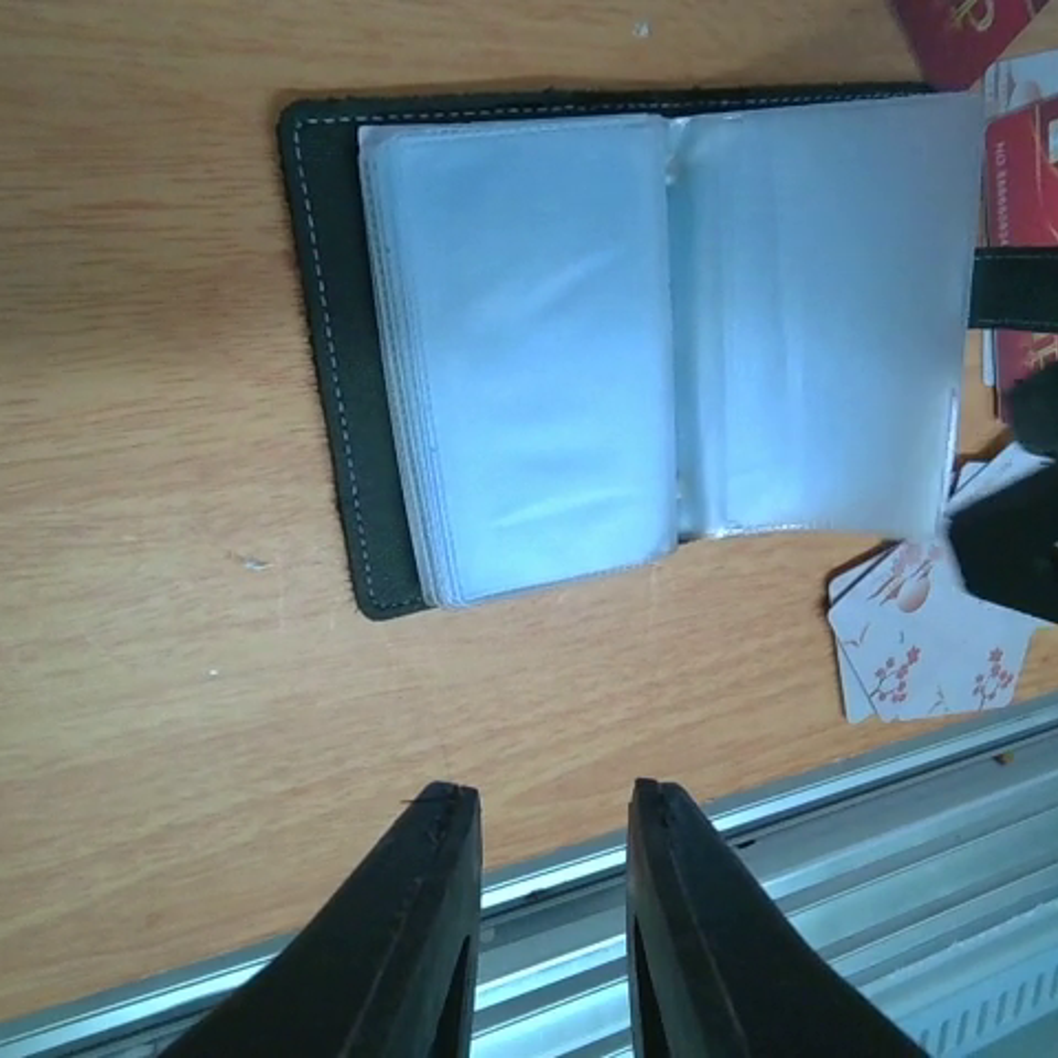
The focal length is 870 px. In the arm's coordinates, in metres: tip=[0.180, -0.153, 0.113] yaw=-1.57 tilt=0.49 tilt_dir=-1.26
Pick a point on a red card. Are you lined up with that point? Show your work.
Red card: pixel (959, 38)
Going straight down, the gripper lands at: (341, 549)
Gap right in the image: about 0.159 m
Gap up in the image: about 0.111 m
Image right, in the arm's axes = (cos(yaw), sin(yaw)) = (cos(-1.57), sin(-1.57)) = (0.001, -1.000)
Image up, in the arm's axes = (-sin(yaw), cos(yaw)) = (1.000, 0.001)
Move = gap right * image right + gap up * image up = 0.159 * (0.001, -1.000) + 0.111 * (1.000, 0.001) = (0.111, -0.159) m
Target = tip + move = (0.180, -0.153) + (0.111, -0.159) = (0.291, -0.312) m
Distance to move = sqrt(0.111^2 + (-0.159)^2) = 0.194 m
Lined up (within 0.02 m)? 0.194 >= 0.02, so no
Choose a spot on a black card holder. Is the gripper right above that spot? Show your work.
Black card holder: pixel (318, 131)
Going straight down, the gripper lands at: (341, 549)
Gap right in the image: about 0.001 m
Gap up in the image: about 0.081 m
Image right, in the arm's axes = (cos(yaw), sin(yaw)) = (cos(-1.57), sin(-1.57)) = (0.001, -1.000)
Image up, in the arm's axes = (-sin(yaw), cos(yaw)) = (1.000, 0.001)
Move = gap right * image right + gap up * image up = 0.001 * (0.001, -1.000) + 0.081 * (1.000, 0.001) = (0.081, -0.001) m
Target = tip + move = (0.180, -0.153) + (0.081, -0.001) = (0.261, -0.154) m
Distance to move = sqrt(0.081^2 + (-0.001)^2) = 0.081 m
Lined up (within 0.02 m)? 0.081 >= 0.02, so no
